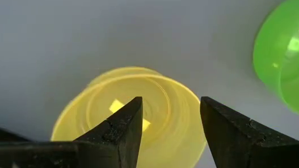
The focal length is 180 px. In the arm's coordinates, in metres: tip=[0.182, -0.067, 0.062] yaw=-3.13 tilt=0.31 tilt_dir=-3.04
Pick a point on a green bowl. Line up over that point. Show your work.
Green bowl: at (298, 54)
Going straight down, the gripper lands at: (146, 74)
Offset right in the image ≈ 0.161 m
Offset up in the image ≈ 0.011 m
Image right, in the arm's axes = (cos(yaw), sin(yaw)) = (cos(-3.13), sin(-3.13)) = (-1.000, -0.012)
Image up, in the arm's axes = (-sin(yaw), cos(yaw)) = (0.012, -1.000)
Move = offset right × image right + offset up × image up = 0.161 × (-1.000, -0.012) + 0.011 × (0.012, -1.000) = (-0.161, -0.013) m
Target = tip + move = (0.182, -0.067) + (-0.161, -0.013) = (0.021, -0.080) m
Distance to move = √((-0.161)² + (-0.013)²) = 0.162 m
Already lined up (within 0.02 m)? 0.162 ≥ 0.02, so no
